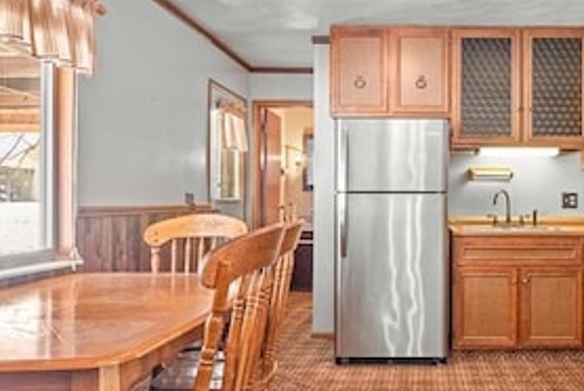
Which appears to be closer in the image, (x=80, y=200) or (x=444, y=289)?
(x=80, y=200)

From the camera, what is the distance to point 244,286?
1753 millimetres

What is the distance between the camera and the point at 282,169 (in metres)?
7.75

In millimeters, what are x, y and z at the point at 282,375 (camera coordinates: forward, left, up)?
(4016, 33, -1120)

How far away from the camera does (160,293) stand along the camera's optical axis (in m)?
2.36

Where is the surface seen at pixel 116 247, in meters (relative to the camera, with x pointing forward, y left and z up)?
(3.74, 0.91, -0.29)

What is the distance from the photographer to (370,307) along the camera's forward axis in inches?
165

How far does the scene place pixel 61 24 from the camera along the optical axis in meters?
2.97

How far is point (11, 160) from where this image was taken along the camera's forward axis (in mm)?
3069

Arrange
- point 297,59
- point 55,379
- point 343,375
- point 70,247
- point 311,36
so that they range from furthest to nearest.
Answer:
1. point 297,59
2. point 311,36
3. point 343,375
4. point 70,247
5. point 55,379

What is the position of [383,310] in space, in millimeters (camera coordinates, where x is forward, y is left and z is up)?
(4170, -621, -764)

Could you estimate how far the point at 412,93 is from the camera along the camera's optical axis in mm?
4446

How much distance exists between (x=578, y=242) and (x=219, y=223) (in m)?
2.45

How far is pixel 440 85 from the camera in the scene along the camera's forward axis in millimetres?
4413

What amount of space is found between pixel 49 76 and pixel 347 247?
1957 millimetres

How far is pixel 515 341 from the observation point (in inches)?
162

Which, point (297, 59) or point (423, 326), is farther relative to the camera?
point (297, 59)

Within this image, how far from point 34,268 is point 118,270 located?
84cm

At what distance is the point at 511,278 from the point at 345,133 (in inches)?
59.1

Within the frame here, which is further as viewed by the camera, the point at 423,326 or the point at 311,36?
the point at 311,36

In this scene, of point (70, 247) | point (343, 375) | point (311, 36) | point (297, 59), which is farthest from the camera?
point (297, 59)

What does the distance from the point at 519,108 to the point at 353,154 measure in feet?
4.09

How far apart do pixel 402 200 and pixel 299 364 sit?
1276 millimetres
